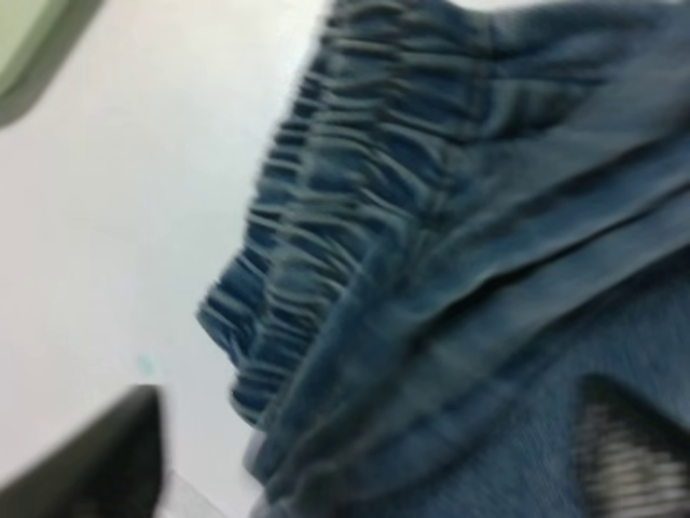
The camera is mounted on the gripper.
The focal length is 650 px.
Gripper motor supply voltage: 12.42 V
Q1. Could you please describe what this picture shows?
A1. A blue denim garment with a gathered, elastic-looking edge lies on a white surface, with blurry dark shapes near the bottom corners and a pale green object at the top left.

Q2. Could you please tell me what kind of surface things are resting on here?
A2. A plain white surface.

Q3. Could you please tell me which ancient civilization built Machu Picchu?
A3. Machu Picchu was built by the Inca civilization in the 15th century.

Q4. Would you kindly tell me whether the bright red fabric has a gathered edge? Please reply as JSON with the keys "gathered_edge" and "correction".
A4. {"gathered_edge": true, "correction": "The fabric is blue, not bright red."}

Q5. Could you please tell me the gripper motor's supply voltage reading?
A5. The gripper motor's supply voltage reads 12.42 V.

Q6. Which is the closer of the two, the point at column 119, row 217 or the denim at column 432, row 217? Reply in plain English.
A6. It looks like the denim is nearer.

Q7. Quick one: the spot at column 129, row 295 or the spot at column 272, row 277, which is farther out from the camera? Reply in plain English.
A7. the spot at column 129, row 295

